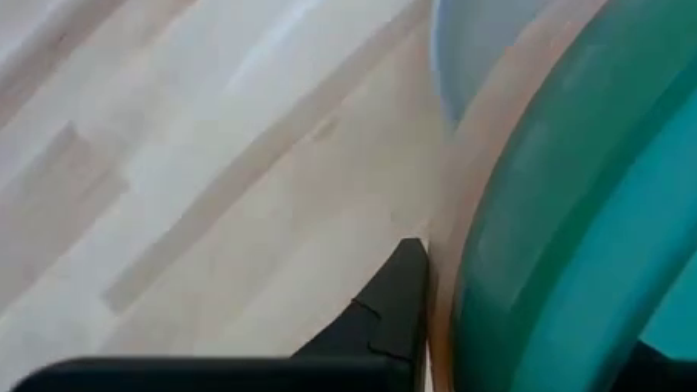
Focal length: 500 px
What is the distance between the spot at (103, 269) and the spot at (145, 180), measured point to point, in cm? 5.3
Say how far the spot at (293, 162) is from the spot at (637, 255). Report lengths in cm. 23.3
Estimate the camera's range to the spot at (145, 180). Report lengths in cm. 27.4
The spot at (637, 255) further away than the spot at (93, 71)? No.
